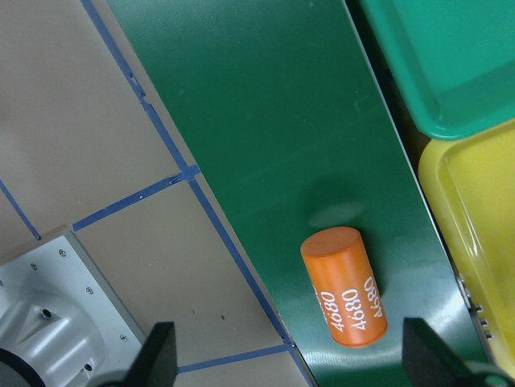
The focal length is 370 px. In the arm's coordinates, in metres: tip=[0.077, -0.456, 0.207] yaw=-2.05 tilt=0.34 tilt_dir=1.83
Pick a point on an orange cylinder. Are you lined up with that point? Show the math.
Orange cylinder: at (333, 253)
Where the gripper would land: (320, 208)
Gap right in the picture ≈ 0.013 m
Gap up in the picture ≈ -0.020 m
Picture right, in the arm's axes = (cos(yaw), sin(yaw)) = (cos(-2.05), sin(-2.05)) = (-0.461, -0.887)
Picture up, in the arm's axes = (-sin(yaw), cos(yaw)) = (0.887, -0.461)
Move = gap right × picture right + gap up × picture up = 0.013 × (-0.461, -0.887) + (-0.020) × (0.887, -0.461) = (-0.024, -0.002) m
Target = tip + move = (0.077, -0.456) + (-0.024, -0.002) = (0.053, -0.458) m
Distance to move = √((-0.024)² + (-0.002)²) = 0.024 m
Lined up (within 0.02 m)? 0.024 ≥ 0.02, so no
